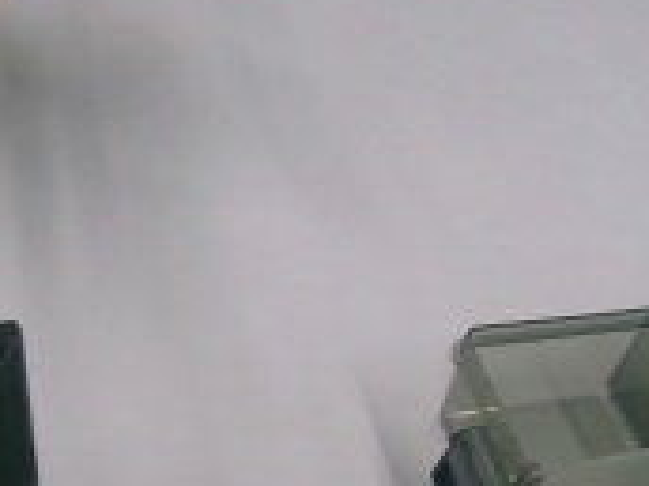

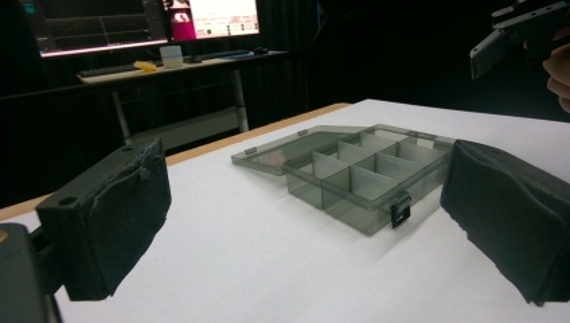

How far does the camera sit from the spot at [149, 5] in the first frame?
approx. 42.8 centimeters
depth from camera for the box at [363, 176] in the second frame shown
approx. 32.1 centimeters
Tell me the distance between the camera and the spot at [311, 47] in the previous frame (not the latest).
approx. 42.0 centimeters
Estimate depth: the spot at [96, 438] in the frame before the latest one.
approx. 24.2 centimeters
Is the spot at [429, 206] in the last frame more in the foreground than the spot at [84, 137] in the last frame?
yes
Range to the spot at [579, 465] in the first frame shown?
approx. 20.8 centimeters
